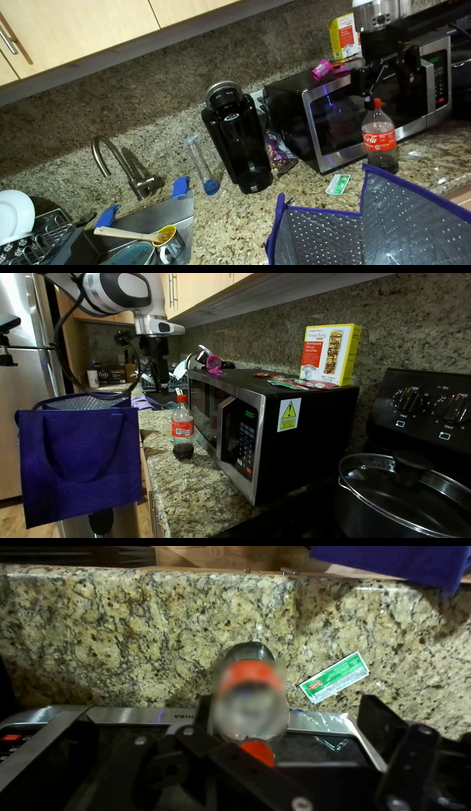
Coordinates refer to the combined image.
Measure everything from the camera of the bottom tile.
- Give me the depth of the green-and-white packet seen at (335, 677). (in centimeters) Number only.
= 39.9
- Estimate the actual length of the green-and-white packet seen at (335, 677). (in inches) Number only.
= 3.8
